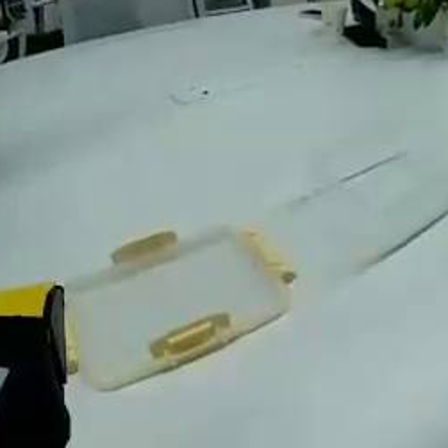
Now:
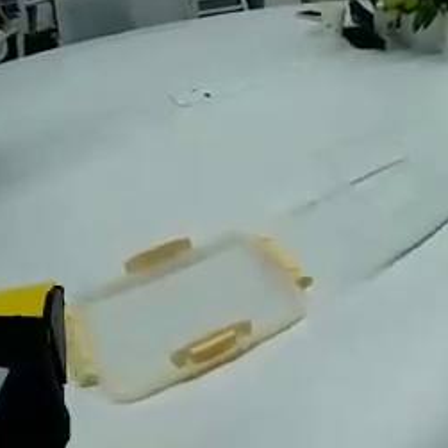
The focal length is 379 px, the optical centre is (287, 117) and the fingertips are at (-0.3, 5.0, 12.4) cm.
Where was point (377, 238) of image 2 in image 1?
[367, 234]
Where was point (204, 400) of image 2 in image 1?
[190, 391]
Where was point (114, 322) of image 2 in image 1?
[101, 312]
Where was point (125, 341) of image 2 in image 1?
[111, 332]
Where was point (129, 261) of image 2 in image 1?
[115, 252]
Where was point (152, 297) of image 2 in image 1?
[138, 289]
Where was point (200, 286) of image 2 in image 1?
[186, 279]
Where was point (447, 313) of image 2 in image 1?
[436, 310]
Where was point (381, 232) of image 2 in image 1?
[371, 228]
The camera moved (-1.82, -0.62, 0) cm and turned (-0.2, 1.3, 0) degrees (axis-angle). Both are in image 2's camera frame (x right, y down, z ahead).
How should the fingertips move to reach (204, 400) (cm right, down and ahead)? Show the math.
Same point in image 1: (190, 391)
Lens distortion: too large to triangulate
Depth by eye ≈ 19.7 cm
Right of the camera ≈ -5.5 cm
Down from the camera ≈ 18.9 cm
From the fingertips = (right, down, depth) − fingertips = (-5.5, 18.9, 19.7) − (-0.3, 5.0, 12.4) = (-5.2, 13.9, 7.3) cm
Is that point where the fingertips would close? no
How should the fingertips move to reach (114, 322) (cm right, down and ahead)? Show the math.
Same point in image 1: (101, 312)
Lens distortion: too large to triangulate
Depth by eye ≈ 24.6 cm
Right of the camera ≈ -13.7 cm
Down from the camera ≈ 16.2 cm
From the fingertips = (right, down, depth) − fingertips = (-13.7, 16.2, 24.6) − (-0.3, 5.0, 12.4) = (-13.4, 11.2, 12.2) cm
Is that point where the fingertips would close? no
